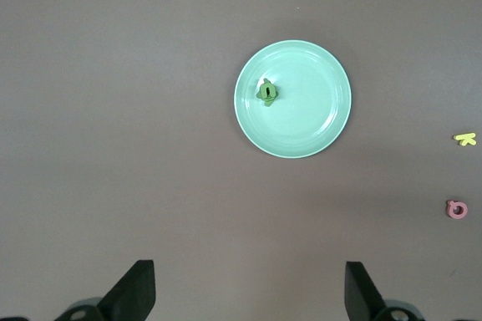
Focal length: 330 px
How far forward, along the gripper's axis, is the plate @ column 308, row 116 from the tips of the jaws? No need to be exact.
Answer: 42 centimetres
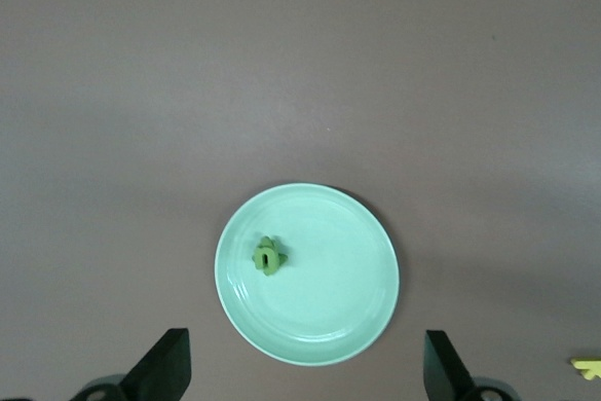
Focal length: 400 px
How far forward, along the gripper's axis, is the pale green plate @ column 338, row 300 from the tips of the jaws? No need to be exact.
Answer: 27 centimetres
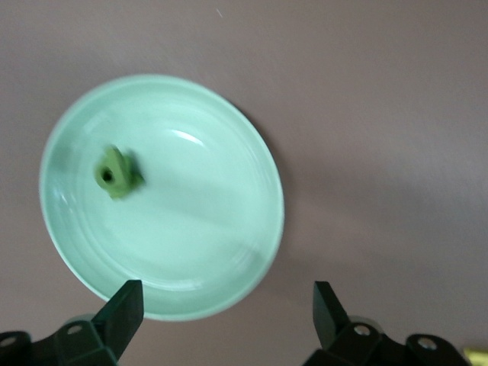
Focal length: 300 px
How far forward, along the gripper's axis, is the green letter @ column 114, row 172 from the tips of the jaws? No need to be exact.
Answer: 7 centimetres
